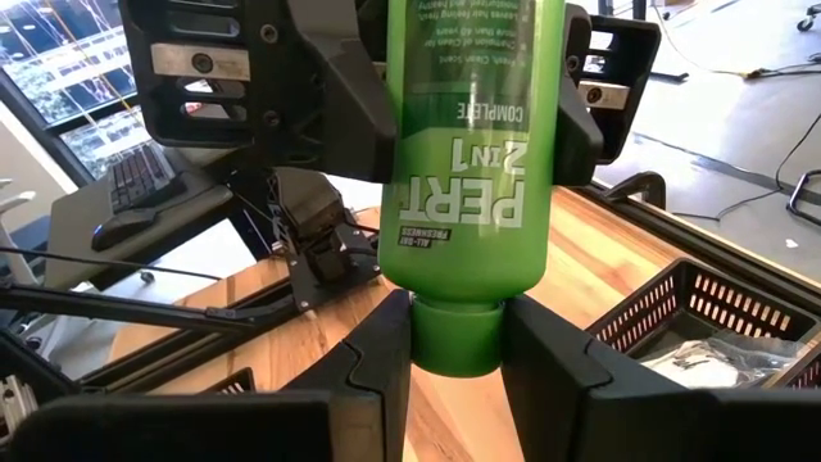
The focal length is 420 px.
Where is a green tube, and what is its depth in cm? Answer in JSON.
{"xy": [475, 49], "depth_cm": 7.9}
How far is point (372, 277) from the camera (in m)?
0.56
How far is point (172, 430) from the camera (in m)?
0.03
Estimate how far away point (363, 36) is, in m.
0.14
